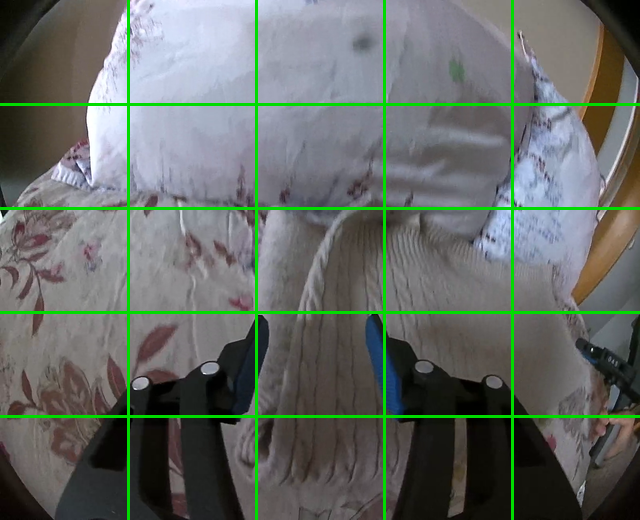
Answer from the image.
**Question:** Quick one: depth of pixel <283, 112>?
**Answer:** About 15.3 cm

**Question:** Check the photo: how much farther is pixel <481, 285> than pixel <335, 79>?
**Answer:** About 12.3 cm

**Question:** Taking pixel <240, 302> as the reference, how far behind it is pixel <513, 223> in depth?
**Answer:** About 11.1 cm

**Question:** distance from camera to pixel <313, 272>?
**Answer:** About 16.4 cm

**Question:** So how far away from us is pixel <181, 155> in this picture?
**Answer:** About 16.7 cm

